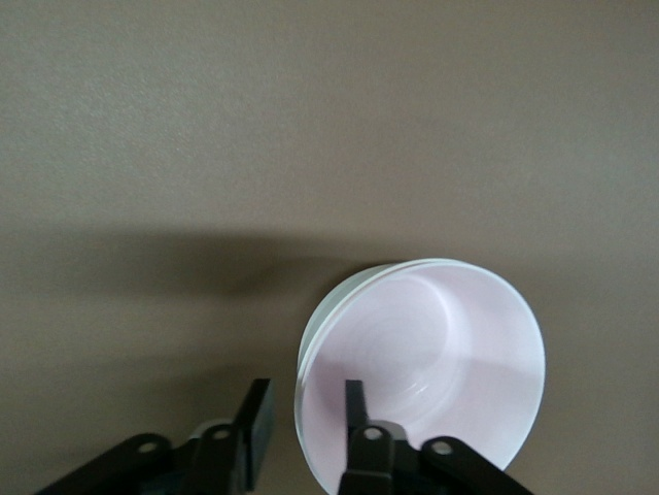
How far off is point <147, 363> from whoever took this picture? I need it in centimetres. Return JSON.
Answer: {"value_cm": 18.3}
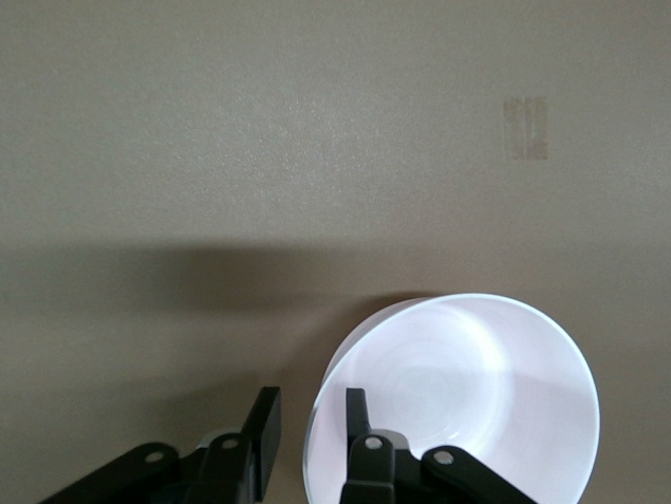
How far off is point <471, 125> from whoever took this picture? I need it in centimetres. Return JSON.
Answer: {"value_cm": 18.2}
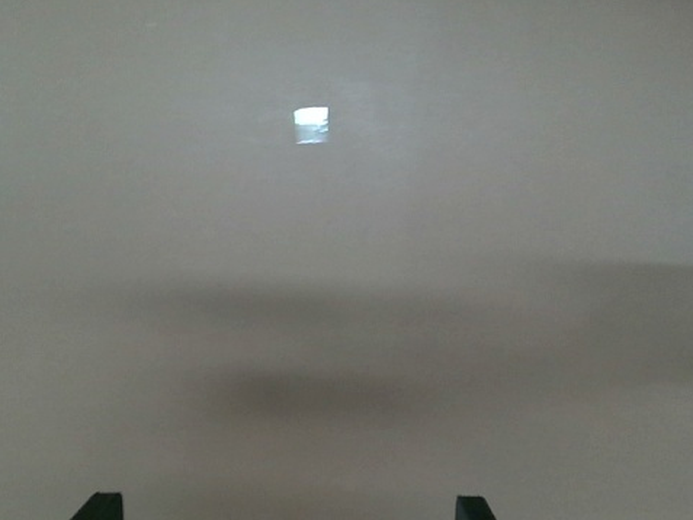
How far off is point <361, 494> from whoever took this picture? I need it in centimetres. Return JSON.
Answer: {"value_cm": 55.3}
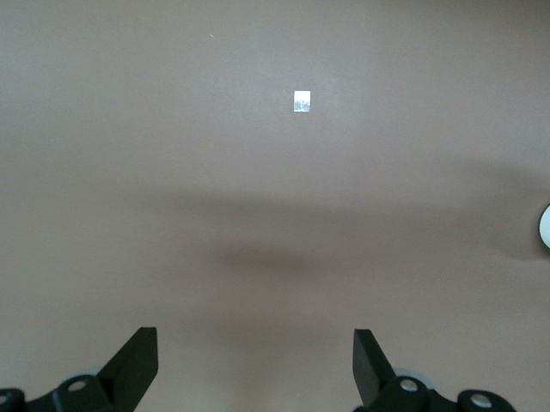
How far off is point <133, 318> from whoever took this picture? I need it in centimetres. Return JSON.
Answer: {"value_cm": 59.1}
